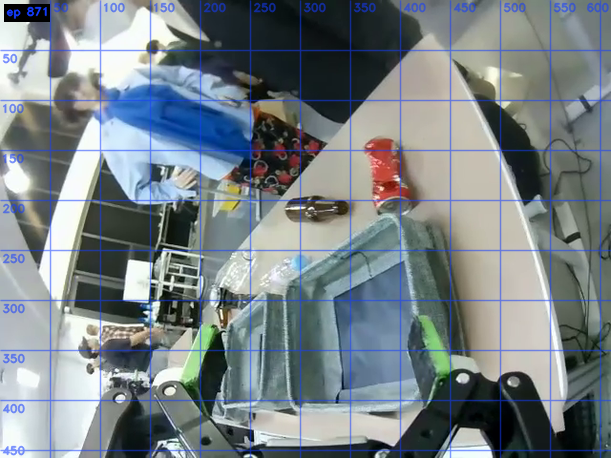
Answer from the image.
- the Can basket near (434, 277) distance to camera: 15.2 inches
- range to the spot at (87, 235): 209.8 inches
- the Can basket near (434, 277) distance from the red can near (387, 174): 7.1 inches
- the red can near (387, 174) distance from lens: 19.5 inches
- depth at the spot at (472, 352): 13.7 inches
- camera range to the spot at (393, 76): 22.6 inches
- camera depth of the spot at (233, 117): 50.9 inches
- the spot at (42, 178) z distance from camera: 167.7 inches
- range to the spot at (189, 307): 197.7 inches
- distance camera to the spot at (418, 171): 19.1 inches
